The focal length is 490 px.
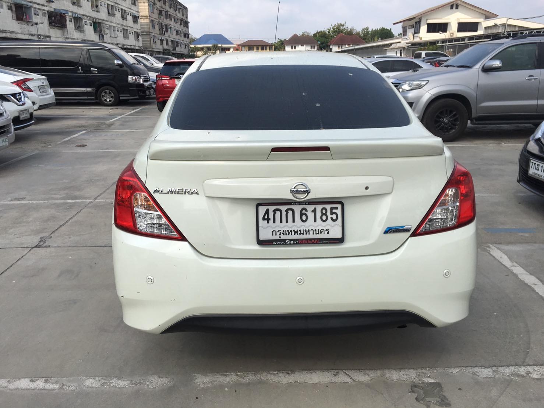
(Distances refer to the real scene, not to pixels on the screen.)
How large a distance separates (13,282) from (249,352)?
204 cm

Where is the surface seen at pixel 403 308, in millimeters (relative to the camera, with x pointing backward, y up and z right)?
(-2205, -475, 599)

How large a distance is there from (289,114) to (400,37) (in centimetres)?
7078

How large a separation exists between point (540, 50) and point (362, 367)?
8409 mm

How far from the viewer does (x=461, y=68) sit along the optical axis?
8.95 meters

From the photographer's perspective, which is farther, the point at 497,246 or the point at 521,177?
the point at 521,177

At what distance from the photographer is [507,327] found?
295cm

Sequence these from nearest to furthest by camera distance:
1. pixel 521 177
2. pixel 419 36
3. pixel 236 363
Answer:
pixel 236 363, pixel 521 177, pixel 419 36

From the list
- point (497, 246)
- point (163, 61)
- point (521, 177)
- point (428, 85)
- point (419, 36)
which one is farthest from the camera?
point (419, 36)

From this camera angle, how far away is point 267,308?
7.11ft

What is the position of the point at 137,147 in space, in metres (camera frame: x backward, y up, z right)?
(-9.18, 1.06, -2.55)

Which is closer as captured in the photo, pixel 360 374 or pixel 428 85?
pixel 360 374

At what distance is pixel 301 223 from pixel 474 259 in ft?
2.76

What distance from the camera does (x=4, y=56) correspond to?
1628 cm

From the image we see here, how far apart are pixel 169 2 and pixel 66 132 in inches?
2737

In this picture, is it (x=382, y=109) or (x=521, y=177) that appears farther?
(x=521, y=177)

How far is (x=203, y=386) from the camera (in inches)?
96.6

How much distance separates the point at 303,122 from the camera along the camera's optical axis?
2520mm

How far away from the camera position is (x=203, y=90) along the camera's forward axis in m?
2.88

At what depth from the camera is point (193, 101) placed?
278 centimetres

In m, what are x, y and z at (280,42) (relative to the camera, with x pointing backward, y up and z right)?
(-79.62, 26.51, 1.36)

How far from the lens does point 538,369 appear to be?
2.53 meters

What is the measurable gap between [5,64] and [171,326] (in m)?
17.3
